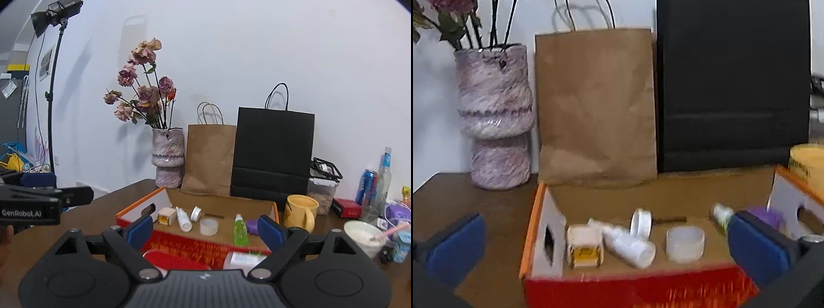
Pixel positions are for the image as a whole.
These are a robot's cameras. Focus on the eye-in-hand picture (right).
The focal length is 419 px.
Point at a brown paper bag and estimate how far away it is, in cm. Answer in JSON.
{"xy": [597, 105], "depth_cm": 70.0}
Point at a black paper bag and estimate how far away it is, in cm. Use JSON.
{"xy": [734, 82], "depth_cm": 64.5}
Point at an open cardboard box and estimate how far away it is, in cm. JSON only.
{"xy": [633, 293], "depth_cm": 31.9}
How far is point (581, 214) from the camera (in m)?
0.54
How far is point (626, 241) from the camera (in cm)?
45.7
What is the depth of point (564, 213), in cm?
53.9
